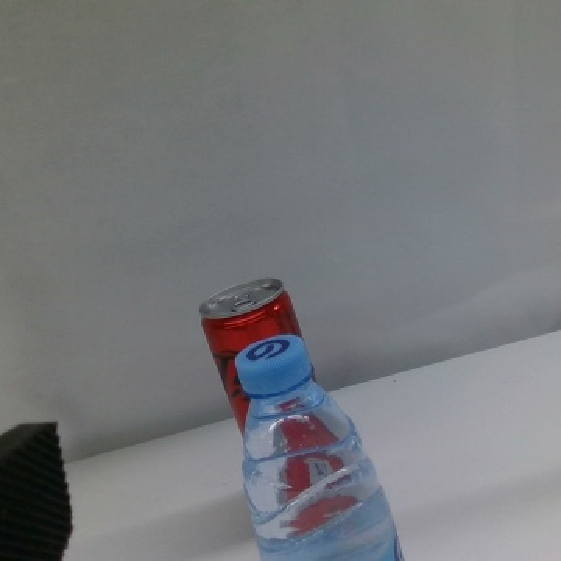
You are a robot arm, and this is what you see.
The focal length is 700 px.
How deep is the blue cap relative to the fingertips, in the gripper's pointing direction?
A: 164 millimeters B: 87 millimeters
A
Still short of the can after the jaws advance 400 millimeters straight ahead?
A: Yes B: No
B
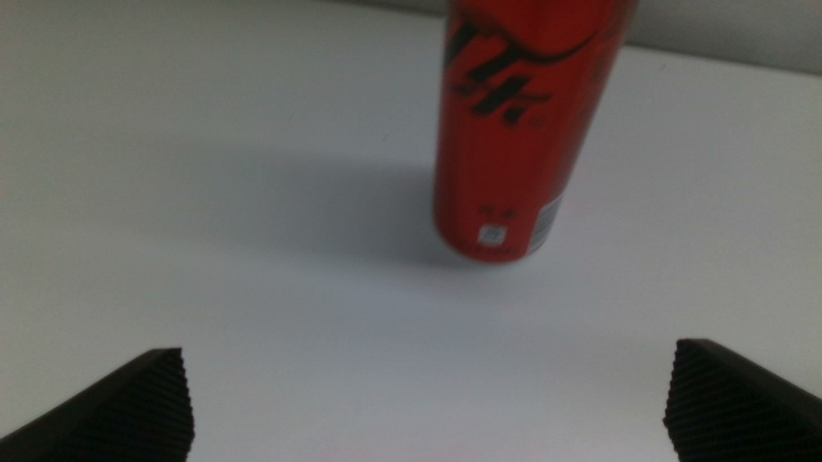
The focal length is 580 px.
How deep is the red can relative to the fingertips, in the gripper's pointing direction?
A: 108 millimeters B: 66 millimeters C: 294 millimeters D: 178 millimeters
B
